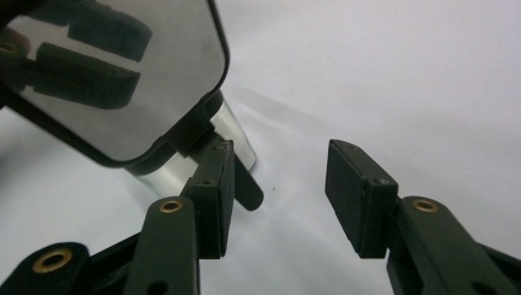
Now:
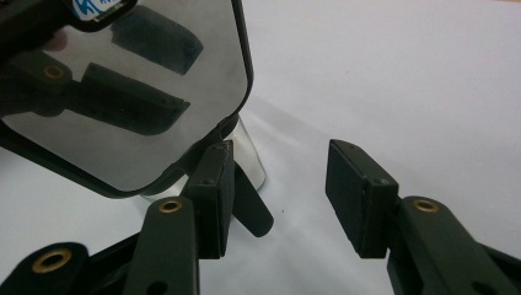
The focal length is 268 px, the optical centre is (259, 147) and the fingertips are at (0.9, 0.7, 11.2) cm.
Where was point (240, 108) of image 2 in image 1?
[220, 85]
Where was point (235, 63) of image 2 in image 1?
[210, 38]
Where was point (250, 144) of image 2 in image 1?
[237, 127]
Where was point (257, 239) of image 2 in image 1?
[249, 213]
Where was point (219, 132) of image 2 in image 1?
[203, 109]
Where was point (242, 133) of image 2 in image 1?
[228, 115]
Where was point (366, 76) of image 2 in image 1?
[348, 60]
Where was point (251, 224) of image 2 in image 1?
[244, 201]
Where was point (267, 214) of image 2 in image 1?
[259, 192]
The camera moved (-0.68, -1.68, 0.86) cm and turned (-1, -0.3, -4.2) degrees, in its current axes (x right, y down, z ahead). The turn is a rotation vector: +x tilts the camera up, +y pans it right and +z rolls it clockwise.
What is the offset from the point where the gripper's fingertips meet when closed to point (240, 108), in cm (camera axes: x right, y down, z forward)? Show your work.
Same point in image 1: (220, 85)
Lens distortion: small
Without the rotation = (220, 85) rotated by (1, 0.3, 4.2) degrees = (226, 77)
Shift in y = 77 - 108 = -31 px
Pixels from centre = 77 - 147 = -70 px
Depth = (focal length * move down - pixels from centre * move ahead) / shift = (268 * (-1.68) - (-70) * 0.86) / (-31) = (-450.24 - (-60.2)) / (-31) = -390.04 / (-31) = 12.6 cm
Right of the camera = (x - centre x) * depth / focal length = (240 - 259) * 12.6 / 268 = -0.9 cm
Down from the camera = (y - centre y) * depth / focal length = (108 - 147) * 12.6 / 268 = -1.8 cm
Offset = (right, down, depth) - fingertips = (-0.9, -1.8, 12.6) - (0.9, 0.7, 11.2) = (-1.8, -2.5, 1.4) cm
Between the fingers? no
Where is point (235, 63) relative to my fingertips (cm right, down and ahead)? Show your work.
Same point in image 1: (210, 38)
Lens distortion: small
Without the rotation = (210, 38) rotated by (1, 0.3, 4.2) degrees = (219, 29)
Shift in y = 29 - 63 = -34 px
Pixels from centre = 29 - 147 = -118 px
Depth = (focal length * move down - pixels from centre * move ahead) / shift = (268 * (-1.68) - (-118) * 0.86) / (-34) = (-450.24 - (-101.48)) / (-34) = -348.76 / (-34) = 10.3 cm
Right of the camera = (x - centre x) * depth / focal length = (235 - 259) * 10.3 / 268 = -0.9 cm
Down from the camera = (y - centre y) * depth / focal length = (63 - 147) * 10.3 / 268 = -3.2 cm
Offset = (right, down, depth) - fingertips = (-0.9, -3.2, 10.3) - (0.9, 0.7, 11.2) = (-1.8, -3.9, -0.9) cm
Between the fingers? no
